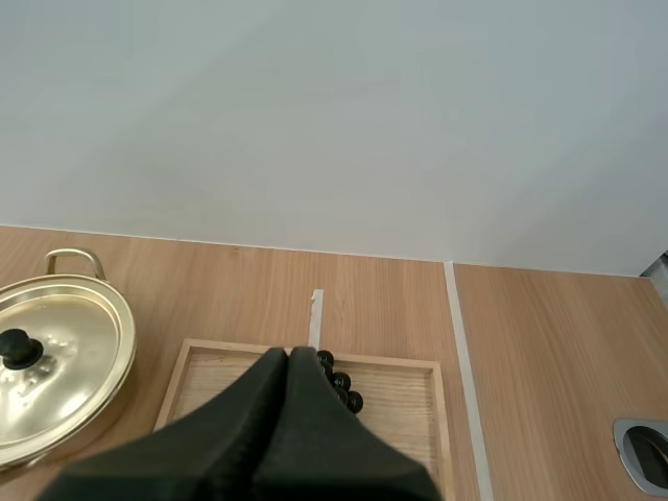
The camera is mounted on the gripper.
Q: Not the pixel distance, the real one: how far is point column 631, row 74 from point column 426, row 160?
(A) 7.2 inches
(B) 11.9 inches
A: (A)
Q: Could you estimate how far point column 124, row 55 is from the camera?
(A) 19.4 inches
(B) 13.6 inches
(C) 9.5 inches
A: (B)
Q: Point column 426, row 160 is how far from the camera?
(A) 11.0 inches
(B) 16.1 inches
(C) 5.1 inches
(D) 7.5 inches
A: (B)
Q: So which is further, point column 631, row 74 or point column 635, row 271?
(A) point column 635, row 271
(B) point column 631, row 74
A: (A)
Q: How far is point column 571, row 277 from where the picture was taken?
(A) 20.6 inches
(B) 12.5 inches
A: (A)
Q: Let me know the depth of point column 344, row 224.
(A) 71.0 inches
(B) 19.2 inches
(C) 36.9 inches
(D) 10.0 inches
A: (B)
